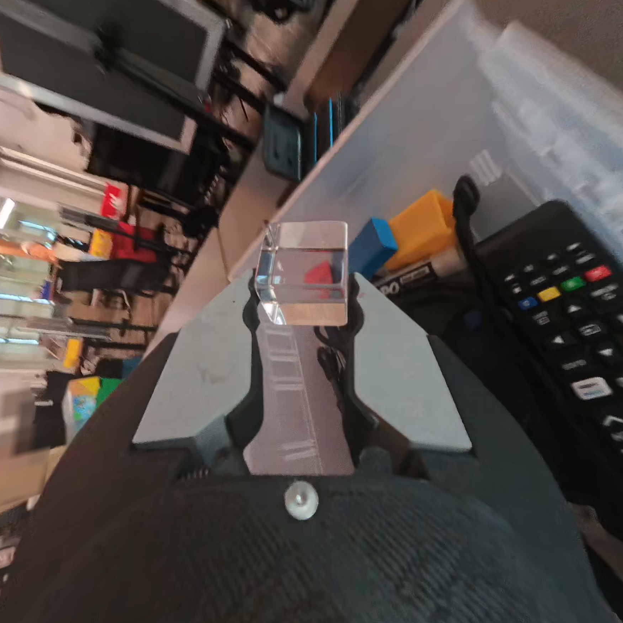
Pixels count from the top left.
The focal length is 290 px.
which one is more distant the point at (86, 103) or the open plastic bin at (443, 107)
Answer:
the point at (86, 103)
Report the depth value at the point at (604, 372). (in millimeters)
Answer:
around 122 mm
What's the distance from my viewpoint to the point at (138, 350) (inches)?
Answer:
around 161 in
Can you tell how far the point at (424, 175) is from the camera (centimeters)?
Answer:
around 18 cm
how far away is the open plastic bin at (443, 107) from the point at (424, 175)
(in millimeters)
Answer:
around 40 mm
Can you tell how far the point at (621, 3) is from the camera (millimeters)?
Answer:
around 155 mm
